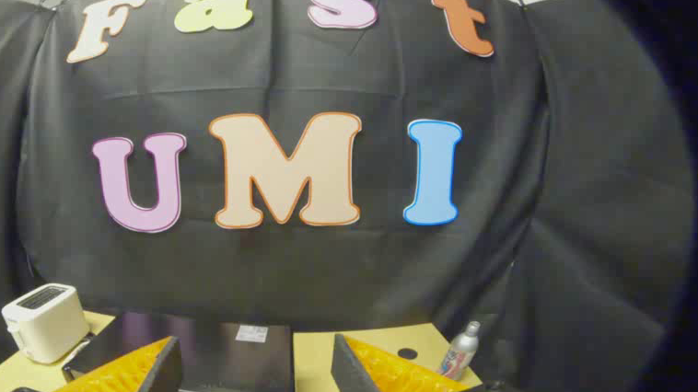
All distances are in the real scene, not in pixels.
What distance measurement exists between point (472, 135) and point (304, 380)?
0.832 metres

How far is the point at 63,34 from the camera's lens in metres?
0.539

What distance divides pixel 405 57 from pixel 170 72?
63.6 cm

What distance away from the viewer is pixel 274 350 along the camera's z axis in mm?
401

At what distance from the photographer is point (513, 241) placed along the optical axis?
2.913 feet

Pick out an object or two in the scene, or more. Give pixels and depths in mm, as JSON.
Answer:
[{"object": "slim silver bottle", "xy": [459, 351], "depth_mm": 514}]

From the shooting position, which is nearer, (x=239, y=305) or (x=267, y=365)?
(x=267, y=365)

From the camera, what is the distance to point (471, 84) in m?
0.795

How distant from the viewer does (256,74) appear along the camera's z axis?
68.4 cm

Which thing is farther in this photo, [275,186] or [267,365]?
[275,186]

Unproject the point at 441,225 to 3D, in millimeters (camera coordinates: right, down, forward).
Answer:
(264, 88, 820)

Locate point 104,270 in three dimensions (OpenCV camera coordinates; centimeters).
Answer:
(-71.0, 24.6, 65.0)

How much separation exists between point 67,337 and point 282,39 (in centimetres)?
103.9

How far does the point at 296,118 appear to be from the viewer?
0.711 meters

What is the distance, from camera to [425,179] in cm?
79.2

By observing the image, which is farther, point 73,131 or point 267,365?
point 73,131

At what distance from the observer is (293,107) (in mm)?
708

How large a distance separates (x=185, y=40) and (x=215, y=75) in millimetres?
177
